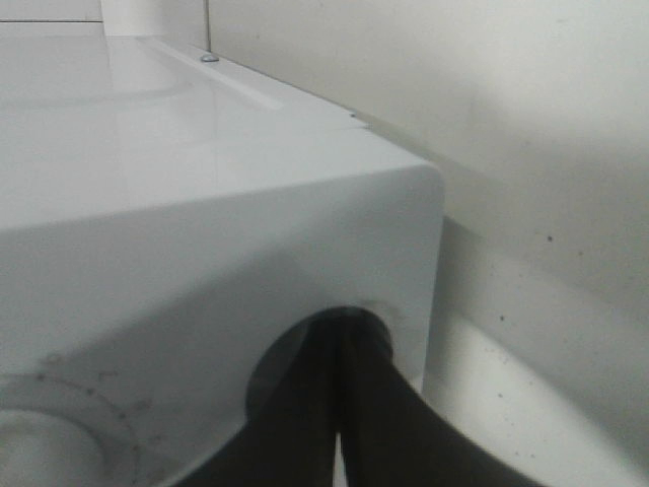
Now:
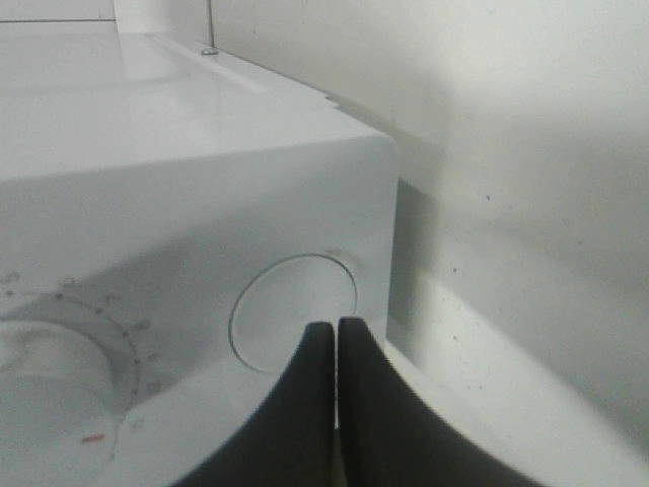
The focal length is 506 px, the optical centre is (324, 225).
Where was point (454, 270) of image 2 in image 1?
[502, 318]
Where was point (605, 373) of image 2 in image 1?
out of view
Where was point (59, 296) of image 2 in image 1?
[40, 378]
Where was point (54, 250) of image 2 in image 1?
[33, 321]
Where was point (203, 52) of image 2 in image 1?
[202, 59]
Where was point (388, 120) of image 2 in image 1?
[420, 141]
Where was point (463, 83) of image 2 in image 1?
[520, 105]
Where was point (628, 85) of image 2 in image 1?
out of view
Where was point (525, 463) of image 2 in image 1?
out of view
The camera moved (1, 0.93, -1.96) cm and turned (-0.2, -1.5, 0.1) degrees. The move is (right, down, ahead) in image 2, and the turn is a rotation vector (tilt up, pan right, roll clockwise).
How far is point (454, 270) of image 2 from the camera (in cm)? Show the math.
Same point in image 1: (502, 318)
Lens distortion: small
Without the rotation = (502, 318) rotated by (0.2, 1.5, -0.1) degrees = (517, 317)
Parallax in x = 517 - 454 = 63 px
Pixels from centre = 517 - 324 = 193 px
Depth = (focal length × move right - pixels from centre × move ahead) / parallax = (506 × 1 - 193 × (-1.96)) / 63 = (506 - (-378.28)) / 63 = 884.28 / 63 = 14.0 cm
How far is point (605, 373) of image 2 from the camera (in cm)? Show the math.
Same point in image 1: out of view, so can't triangulate
Depth by eye ≈ 10.2 cm
